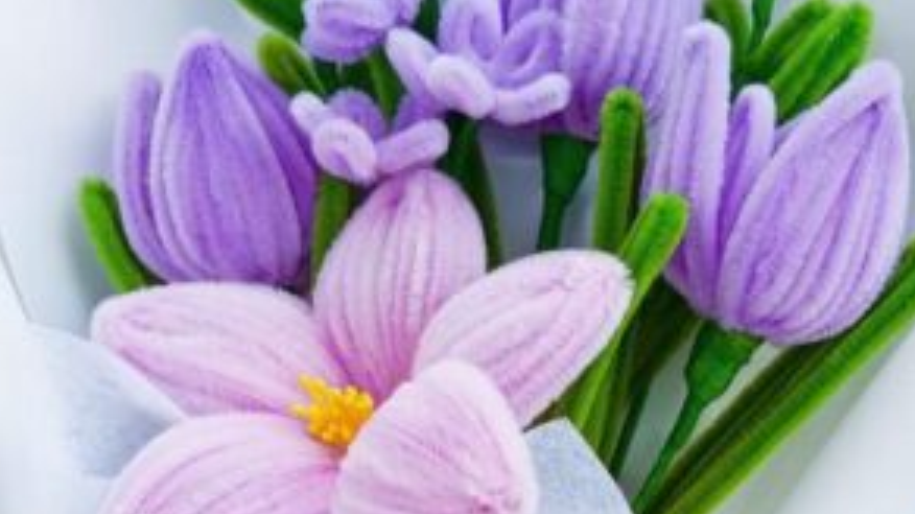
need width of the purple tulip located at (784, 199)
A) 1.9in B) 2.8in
A)
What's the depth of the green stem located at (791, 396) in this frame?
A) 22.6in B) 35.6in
A)
